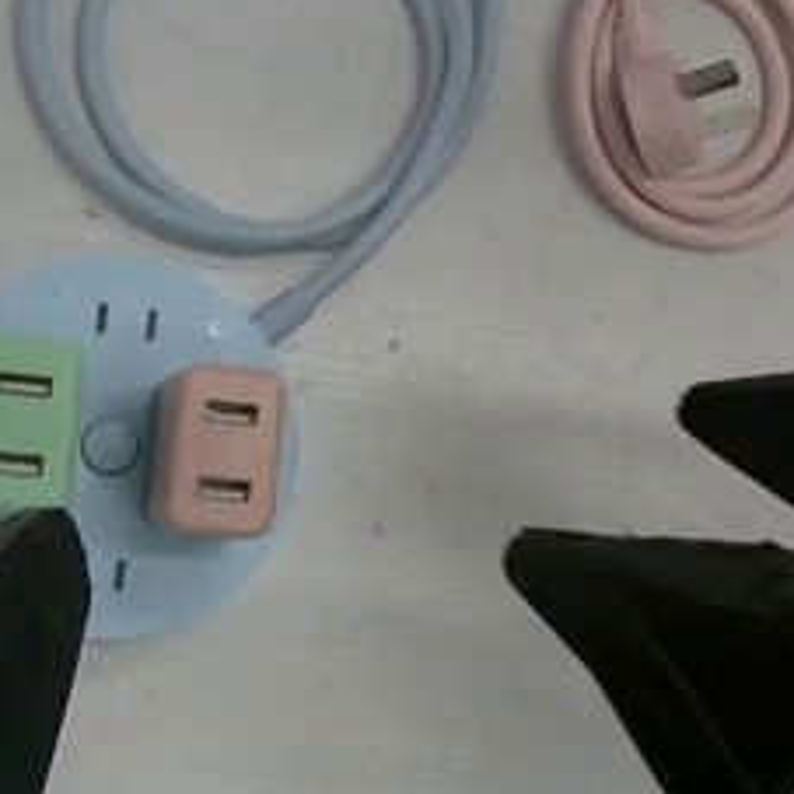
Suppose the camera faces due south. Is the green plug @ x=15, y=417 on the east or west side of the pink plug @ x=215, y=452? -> East.
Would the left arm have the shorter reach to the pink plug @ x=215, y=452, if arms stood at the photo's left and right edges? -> Yes.
